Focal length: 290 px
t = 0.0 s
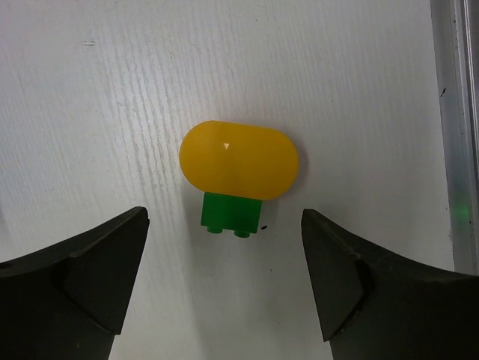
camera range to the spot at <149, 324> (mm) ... 209
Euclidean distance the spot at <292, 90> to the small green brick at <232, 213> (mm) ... 83
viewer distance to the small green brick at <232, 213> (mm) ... 165
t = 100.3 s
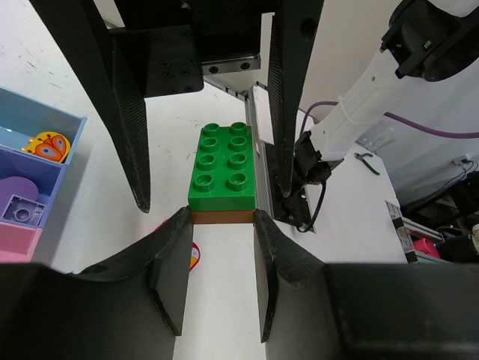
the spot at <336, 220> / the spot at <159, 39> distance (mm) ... 644
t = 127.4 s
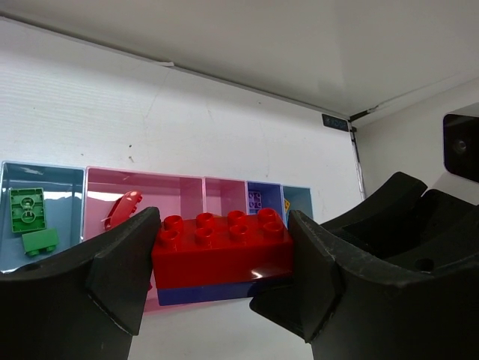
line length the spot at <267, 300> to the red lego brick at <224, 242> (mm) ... 34
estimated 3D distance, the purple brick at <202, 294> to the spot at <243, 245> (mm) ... 32
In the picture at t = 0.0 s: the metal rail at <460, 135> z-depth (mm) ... 179
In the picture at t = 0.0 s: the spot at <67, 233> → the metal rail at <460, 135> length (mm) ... 262
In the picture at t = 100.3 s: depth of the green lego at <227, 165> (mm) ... 151
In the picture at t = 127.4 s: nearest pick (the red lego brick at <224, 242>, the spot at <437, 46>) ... red lego brick at <224, 242>
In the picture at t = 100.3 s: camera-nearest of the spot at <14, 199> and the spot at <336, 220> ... spot at <14, 199>
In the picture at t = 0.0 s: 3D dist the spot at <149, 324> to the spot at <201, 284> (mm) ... 50
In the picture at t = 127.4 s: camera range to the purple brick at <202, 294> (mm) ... 137
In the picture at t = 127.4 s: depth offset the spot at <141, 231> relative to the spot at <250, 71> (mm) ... -452
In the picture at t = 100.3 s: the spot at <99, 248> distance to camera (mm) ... 365
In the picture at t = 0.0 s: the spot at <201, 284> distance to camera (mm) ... 202
